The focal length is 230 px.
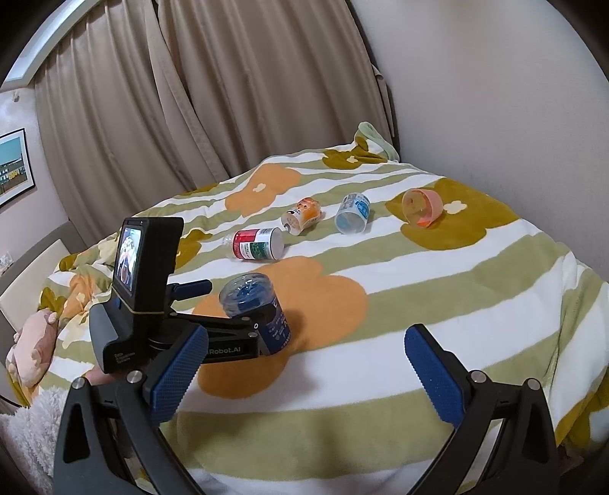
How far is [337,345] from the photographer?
23.5 centimetres

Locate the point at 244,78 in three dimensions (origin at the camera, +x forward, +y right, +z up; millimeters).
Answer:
(821, -275, 822)

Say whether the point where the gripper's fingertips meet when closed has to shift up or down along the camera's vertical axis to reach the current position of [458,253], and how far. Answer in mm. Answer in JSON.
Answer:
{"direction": "up", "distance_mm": 42}

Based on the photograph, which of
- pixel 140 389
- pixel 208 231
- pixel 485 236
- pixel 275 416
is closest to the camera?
pixel 140 389

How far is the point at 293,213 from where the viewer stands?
489mm

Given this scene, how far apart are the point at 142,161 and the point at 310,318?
1.231 metres

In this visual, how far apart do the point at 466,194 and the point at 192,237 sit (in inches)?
29.24

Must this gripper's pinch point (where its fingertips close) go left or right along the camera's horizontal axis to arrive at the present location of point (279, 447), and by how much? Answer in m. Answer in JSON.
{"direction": "left", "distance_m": 0.022}

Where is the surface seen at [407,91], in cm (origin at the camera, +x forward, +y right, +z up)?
(67.0, 39.8, 63.9)

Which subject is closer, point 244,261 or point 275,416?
point 275,416

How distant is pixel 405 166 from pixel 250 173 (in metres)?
0.603

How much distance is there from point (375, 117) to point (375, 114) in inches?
0.75

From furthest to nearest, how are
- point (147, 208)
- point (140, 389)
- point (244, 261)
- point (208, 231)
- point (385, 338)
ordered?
point (147, 208)
point (208, 231)
point (244, 261)
point (385, 338)
point (140, 389)

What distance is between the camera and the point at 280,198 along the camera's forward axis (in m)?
0.675

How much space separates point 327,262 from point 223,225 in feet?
1.401

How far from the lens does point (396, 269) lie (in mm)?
306

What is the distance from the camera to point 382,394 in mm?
172

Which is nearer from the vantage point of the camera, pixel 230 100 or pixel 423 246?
pixel 423 246

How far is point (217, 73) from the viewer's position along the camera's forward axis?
0.799 m

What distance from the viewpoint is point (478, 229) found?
30.7 centimetres

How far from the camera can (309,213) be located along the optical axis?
50.0cm

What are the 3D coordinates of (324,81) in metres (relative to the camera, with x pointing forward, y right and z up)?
(0.832, 0.092, 0.788)

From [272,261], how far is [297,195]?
285 mm

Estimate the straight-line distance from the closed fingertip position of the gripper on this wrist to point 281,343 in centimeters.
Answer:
13.8

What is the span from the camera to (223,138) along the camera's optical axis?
0.938 metres

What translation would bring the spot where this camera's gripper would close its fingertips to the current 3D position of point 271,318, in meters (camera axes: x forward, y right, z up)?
(0.106, -0.035, -0.027)

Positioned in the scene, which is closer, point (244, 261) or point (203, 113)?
point (244, 261)
